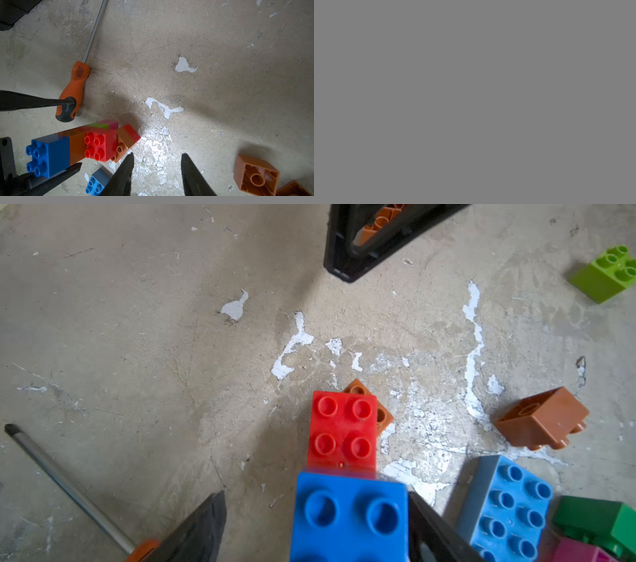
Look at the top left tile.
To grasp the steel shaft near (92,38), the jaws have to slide left.
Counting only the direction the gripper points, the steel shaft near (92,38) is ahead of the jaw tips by 0.159 meters.
